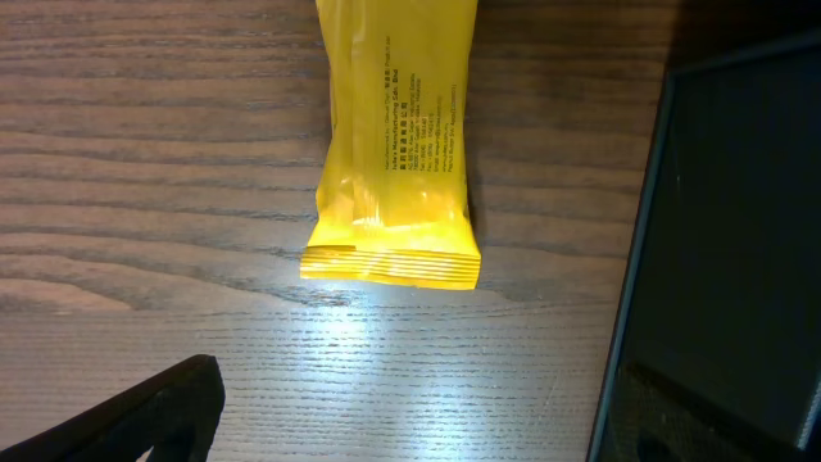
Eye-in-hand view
**Question:** Going 2 cm along the direction the fingers point: short of the long yellow packet at (391, 238) still? (yes/no)
**Answer:** Yes

**Question:** Estimate the left/right move needed to align the gripper with the long yellow packet at (391, 238). Use cm. Reply in plain English.
**Answer:** Measured left/right from the fingertips, the long yellow packet at (391, 238) sits 0.7 cm to the left.

**Question:** What is the up/down distance the TCP must travel in the tool frame to align with the long yellow packet at (391, 238) in cm? Reply in plain English.
**Answer:** In the wrist view, the vertical jog that puts the tool tip in line with the long yellow packet at (391, 238) is 0.7 cm up.

